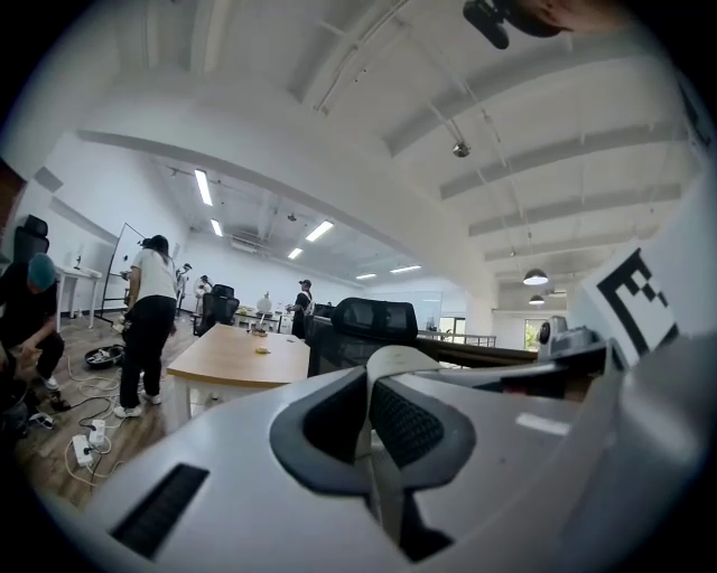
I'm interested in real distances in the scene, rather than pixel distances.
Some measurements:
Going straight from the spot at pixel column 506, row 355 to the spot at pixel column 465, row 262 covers 4.07 metres.
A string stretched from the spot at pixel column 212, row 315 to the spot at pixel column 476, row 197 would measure 5.13 metres.
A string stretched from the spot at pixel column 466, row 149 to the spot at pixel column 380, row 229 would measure 1.39 metres.
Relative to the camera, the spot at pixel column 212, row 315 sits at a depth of 1.89 metres.
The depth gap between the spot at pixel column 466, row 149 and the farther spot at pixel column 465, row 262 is 2.44 metres.
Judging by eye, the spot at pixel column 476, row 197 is 2.93 metres from the camera.
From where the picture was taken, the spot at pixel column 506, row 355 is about 0.42 metres away.
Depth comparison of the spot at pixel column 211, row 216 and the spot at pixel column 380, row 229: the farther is the spot at pixel column 211, row 216.
